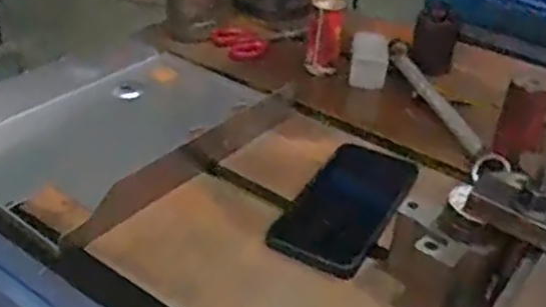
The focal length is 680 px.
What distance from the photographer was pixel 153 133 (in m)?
0.80

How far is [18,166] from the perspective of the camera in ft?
2.30

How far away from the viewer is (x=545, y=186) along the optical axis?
1.502 feet

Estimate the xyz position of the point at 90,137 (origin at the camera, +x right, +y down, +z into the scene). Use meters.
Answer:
(-0.202, -0.018, 0.752)

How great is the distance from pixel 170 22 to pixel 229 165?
0.35 metres

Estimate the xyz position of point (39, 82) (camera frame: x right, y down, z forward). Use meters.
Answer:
(-0.259, -0.079, 0.748)

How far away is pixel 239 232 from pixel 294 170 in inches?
3.40

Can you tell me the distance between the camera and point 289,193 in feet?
2.05

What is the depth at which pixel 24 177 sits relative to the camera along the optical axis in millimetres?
709

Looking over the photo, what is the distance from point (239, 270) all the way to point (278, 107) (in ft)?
0.69

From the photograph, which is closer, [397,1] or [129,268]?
[129,268]

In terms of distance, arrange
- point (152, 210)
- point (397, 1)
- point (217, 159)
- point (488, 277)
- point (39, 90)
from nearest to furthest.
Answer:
point (488, 277), point (152, 210), point (217, 159), point (39, 90), point (397, 1)

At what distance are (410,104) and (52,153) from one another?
1.318 feet

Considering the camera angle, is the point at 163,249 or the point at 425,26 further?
the point at 425,26

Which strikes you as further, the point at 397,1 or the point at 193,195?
the point at 397,1

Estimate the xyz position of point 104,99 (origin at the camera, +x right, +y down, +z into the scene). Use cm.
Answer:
(-18.8, -6.0, 75.6)

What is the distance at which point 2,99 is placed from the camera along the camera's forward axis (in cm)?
69.9

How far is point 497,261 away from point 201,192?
0.837 feet

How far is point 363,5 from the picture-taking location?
1131mm

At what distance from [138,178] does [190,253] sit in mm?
79

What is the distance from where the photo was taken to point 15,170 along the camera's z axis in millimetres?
699

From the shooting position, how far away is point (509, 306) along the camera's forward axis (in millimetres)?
424

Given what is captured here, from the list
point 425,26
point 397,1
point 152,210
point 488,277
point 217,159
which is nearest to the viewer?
point 488,277
